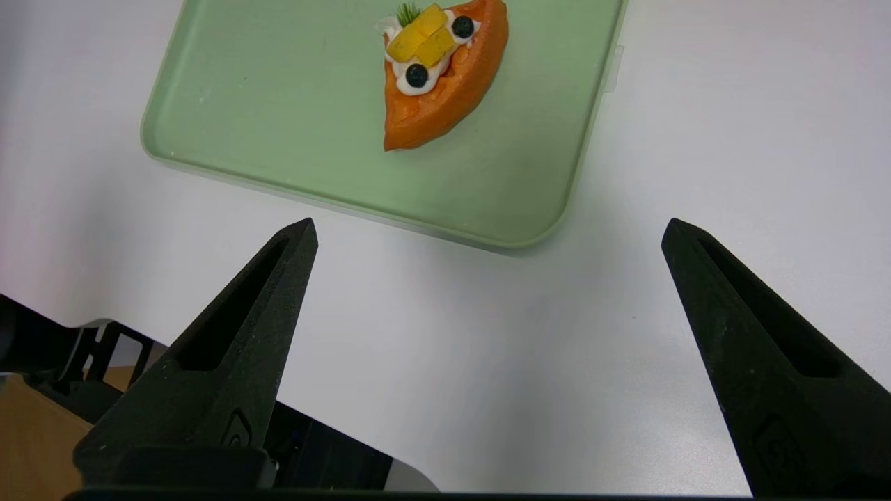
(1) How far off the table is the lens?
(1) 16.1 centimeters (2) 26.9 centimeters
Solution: 2
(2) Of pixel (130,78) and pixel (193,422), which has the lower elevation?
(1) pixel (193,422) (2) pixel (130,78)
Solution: 2
